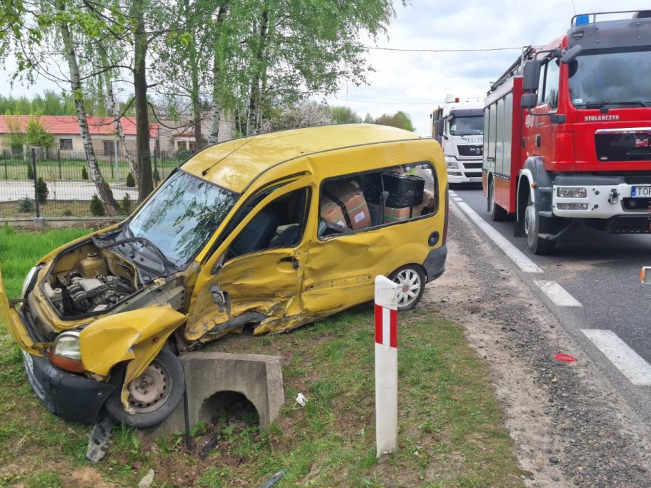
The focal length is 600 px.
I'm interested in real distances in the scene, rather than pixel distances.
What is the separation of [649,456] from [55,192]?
19.1 m

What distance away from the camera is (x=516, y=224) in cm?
1092

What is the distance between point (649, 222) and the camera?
26.6 ft

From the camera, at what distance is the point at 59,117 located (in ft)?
219

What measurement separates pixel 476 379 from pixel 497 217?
919cm

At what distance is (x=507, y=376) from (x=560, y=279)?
11.8 feet

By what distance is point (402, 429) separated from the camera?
153 inches

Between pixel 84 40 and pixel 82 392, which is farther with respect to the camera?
pixel 84 40

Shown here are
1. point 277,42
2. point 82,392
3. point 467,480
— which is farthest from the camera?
point 277,42

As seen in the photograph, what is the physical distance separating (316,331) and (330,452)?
6.33 ft

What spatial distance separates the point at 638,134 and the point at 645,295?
226cm

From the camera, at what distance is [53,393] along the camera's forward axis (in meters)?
4.34

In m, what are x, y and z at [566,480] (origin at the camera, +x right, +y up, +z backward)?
(1.30, -1.27, -3.23)

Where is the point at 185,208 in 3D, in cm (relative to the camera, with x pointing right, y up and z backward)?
(-134, 34, -575)

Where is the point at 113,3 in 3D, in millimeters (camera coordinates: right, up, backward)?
(-4190, 4758, -11867)

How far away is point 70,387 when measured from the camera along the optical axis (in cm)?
425

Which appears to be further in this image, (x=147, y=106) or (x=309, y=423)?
(x=147, y=106)

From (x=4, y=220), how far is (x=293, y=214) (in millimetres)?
11944

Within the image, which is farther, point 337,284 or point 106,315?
point 337,284

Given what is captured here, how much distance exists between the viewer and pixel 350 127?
6.94 metres

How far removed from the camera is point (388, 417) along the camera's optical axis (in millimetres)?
3500

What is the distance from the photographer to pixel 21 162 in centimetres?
2070

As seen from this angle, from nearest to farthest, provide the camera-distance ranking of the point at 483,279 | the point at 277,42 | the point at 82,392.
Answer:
the point at 82,392
the point at 483,279
the point at 277,42
